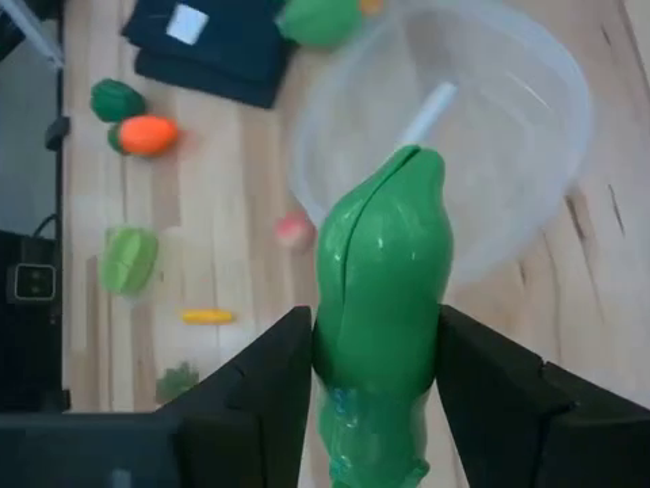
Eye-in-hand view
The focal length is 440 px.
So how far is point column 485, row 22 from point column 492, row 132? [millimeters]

66 millimeters

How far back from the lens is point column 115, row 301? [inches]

19.5 inches

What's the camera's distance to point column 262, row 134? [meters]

0.405 meters

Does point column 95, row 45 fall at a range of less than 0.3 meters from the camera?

no

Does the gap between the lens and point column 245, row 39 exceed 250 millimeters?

yes

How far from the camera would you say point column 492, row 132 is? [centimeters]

28.7 centimeters

